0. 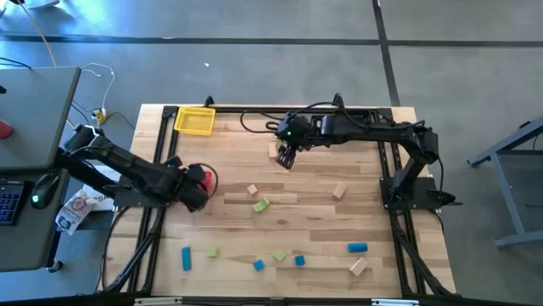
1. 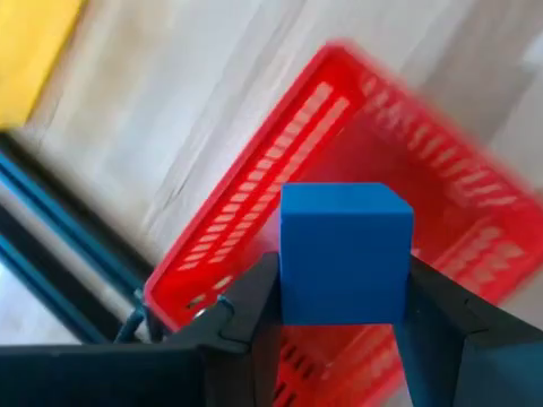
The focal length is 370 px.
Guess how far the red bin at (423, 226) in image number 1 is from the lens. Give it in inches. 7.1 inches
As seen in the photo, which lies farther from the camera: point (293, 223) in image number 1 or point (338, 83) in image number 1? point (338, 83) in image number 1
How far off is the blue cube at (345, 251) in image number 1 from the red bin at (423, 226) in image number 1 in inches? 4.6 inches
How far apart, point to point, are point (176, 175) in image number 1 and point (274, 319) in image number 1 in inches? 6.6 inches
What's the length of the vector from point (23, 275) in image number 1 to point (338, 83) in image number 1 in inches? 10.3 inches
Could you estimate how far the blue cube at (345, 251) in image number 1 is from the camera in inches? 3.2 inches
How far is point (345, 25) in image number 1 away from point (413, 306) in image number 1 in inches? 6.2 inches
